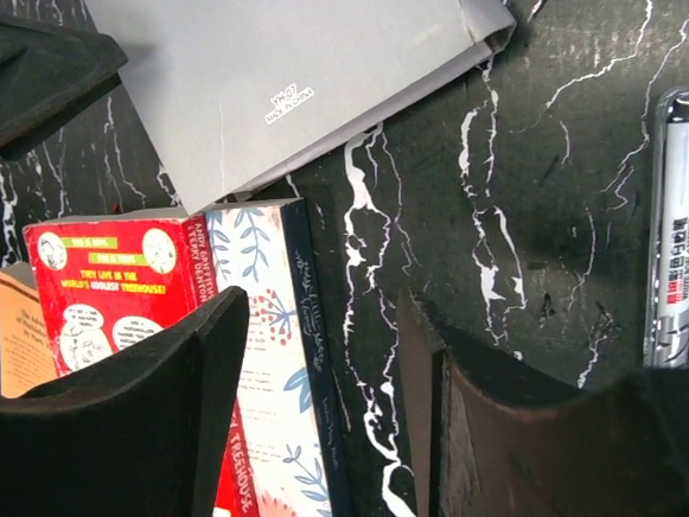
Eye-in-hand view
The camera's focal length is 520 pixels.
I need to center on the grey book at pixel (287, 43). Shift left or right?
left
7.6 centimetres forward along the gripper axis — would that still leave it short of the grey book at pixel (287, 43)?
yes
